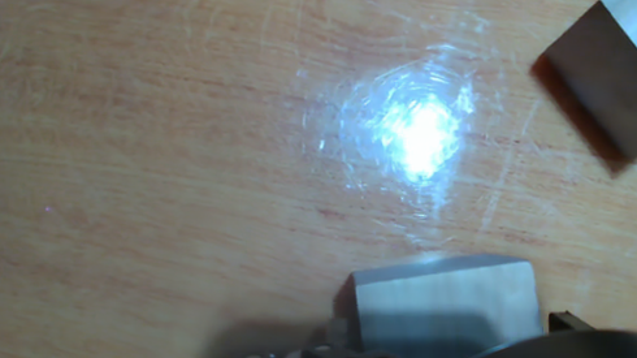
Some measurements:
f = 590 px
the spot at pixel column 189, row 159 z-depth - 25.2 centimeters
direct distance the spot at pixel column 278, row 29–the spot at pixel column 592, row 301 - 17.7 centimeters
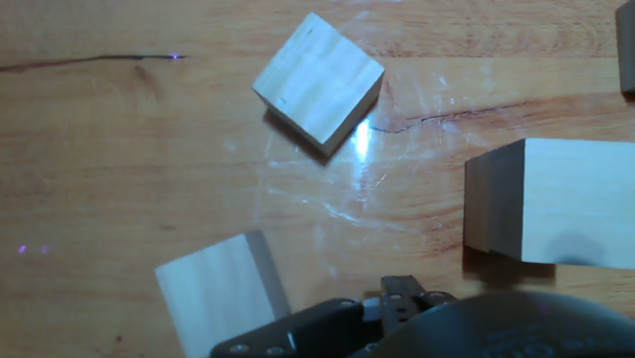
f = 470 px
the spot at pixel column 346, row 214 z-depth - 33.9 centimeters
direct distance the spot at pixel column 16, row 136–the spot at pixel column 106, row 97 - 7.4 centimeters
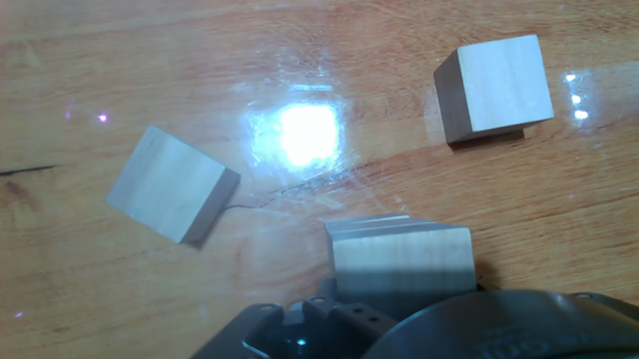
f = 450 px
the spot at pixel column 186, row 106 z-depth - 36.5 centimeters
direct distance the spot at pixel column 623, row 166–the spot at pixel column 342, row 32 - 25.6 centimeters
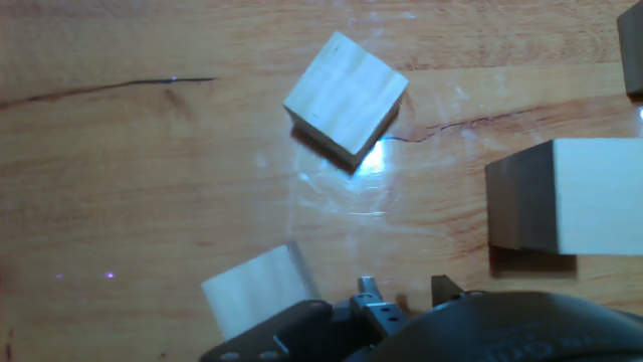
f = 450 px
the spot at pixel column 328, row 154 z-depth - 34.7 centimeters
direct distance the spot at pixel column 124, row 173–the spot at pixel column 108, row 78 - 7.6 centimeters
